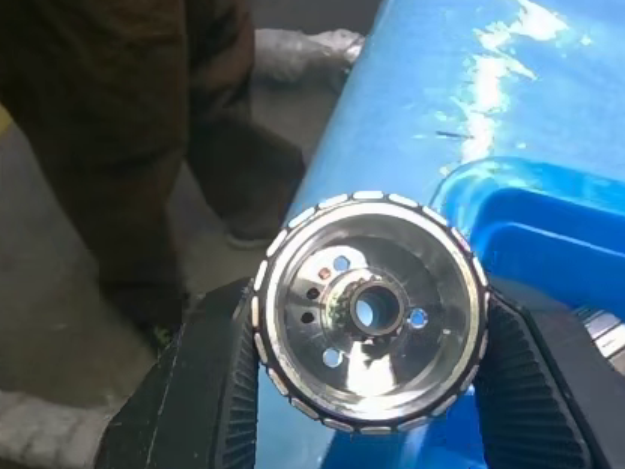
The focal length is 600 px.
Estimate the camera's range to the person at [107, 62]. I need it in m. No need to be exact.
0.58 m

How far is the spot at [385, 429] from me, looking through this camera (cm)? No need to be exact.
9 cm

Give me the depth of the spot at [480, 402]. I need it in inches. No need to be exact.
4 in

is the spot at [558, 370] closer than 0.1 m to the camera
yes

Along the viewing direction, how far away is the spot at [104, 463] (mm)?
62 mm

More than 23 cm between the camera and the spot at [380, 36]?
yes

